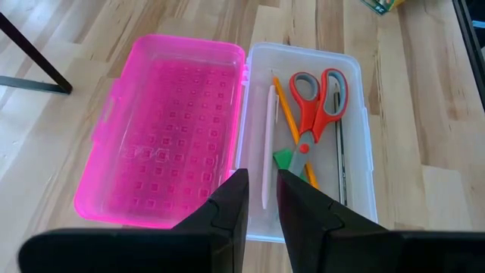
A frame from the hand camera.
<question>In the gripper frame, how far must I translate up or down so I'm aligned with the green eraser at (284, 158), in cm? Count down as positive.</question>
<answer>5.5</answer>
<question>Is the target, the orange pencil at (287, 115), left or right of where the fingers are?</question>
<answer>right</answer>
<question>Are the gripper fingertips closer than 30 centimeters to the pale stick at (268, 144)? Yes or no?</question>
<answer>Yes.</answer>
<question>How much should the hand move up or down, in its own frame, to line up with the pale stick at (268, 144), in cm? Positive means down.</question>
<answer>4.4</answer>
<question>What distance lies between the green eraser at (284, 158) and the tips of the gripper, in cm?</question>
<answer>16.1</answer>
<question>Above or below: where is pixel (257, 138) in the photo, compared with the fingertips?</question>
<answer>Above.</answer>
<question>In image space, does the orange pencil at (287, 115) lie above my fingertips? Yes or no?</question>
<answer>Yes.</answer>
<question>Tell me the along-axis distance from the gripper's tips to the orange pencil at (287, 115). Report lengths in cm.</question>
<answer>18.2</answer>
